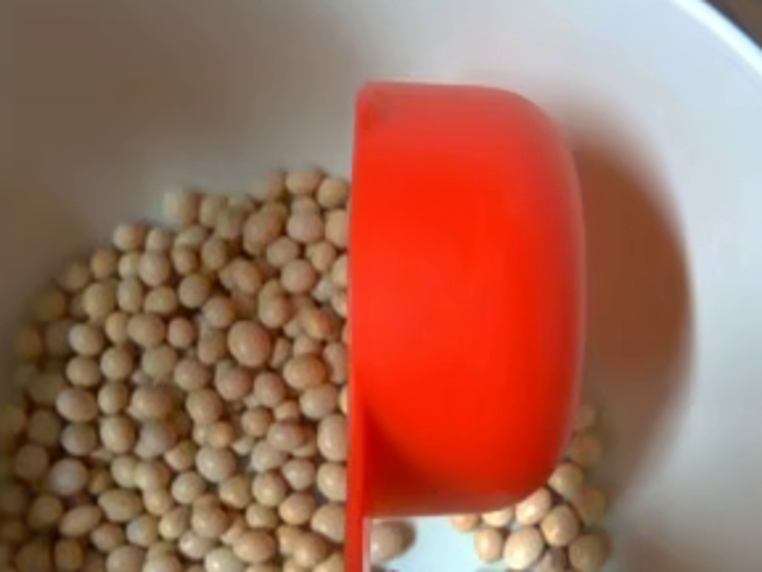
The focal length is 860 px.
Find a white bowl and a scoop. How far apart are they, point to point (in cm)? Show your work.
White bowl: at (144, 56), depth: about 14.6 cm
Scoop: at (466, 311), depth: about 9.9 cm
Gap in the image plane: about 6.7 cm
Depth gap = 14.6 - 9.9 = 4.7 cm
Total distance = sqrt(gap in the image plane^2 + depth gap^2) = sqrt(6.7^2 + 4.7^2) = 8.2 cm
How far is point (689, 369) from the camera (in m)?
0.142
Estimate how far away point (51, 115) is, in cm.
14.5
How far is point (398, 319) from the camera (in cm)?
9.9
